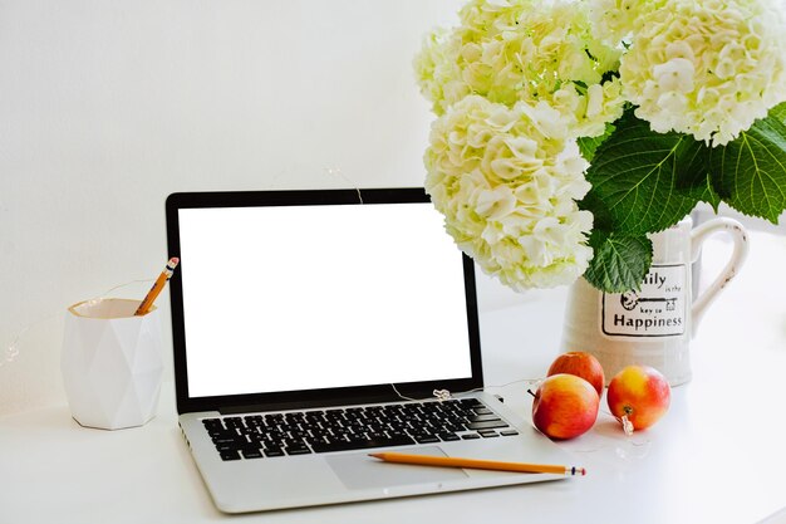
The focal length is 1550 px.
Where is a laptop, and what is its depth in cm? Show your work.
Position in the image: (332, 351)
Edge pixels: (166, 215), (554, 479)
Size in pixels = √((554 − 166)² + (479 − 215)²) = 469 px
True size ≈ 43.8 cm
Depth = focal length × true size / size in pixels = 1550 × 43.8 / 469 = 144.8 cm
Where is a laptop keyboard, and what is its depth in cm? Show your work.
Position in the image: (353, 429)
Edge pixels: (210, 436), (516, 431)
Size in pixels = √((516 − 210)² + (436 − 431)²) = 306 px
True size ≈ 27.2 cm
Depth = focal length × true size / size in pixels = 1550 × 27.2 / 306 = 137.8 cm
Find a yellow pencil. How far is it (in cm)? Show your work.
Position in the image: (475, 463)
Edge pixels: (369, 455), (585, 473)
Size in pixels = √((585 − 369)² + (473 − 455)²) = 217 px
True size ≈ 18.2 cm
Depth = focal length × true size / size in pixels = 1550 × 18.2 / 217 = 130.0 cm
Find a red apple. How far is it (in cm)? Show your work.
Position in the image: (565, 406)
Edge pixels: (534, 422), (594, 390)
Size in pixels = √((594 − 534)² + (422 − 390)²) = 68 px
True size ≈ 6.1 cm
Depth = focal length × true size / size in pixels = 1550 × 6.1 / 68 = 139.0 cm
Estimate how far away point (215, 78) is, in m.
1.52
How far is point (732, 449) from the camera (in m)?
1.40
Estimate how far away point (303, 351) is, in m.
1.46
